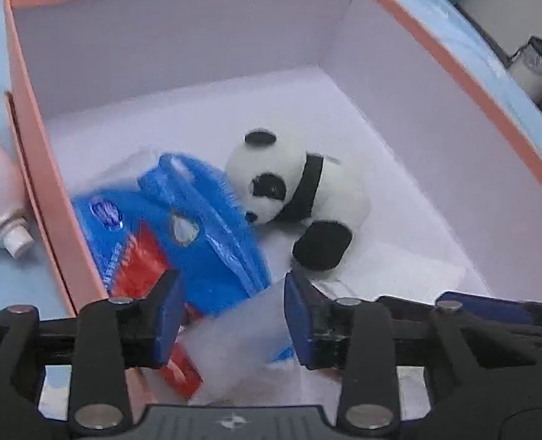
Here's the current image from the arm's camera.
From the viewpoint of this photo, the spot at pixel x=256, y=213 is 11.5 inches away.
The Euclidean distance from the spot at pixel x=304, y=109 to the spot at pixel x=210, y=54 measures 4.1 inches.
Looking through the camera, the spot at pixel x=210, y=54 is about 14.0 inches away.
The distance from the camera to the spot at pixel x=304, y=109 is 16.2 inches.
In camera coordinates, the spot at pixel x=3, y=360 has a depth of 2.8 inches.
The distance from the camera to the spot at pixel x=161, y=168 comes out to 10.0 inches.
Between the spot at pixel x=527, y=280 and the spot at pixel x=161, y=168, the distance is 11.6 inches.
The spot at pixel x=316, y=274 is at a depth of 12.5 inches.
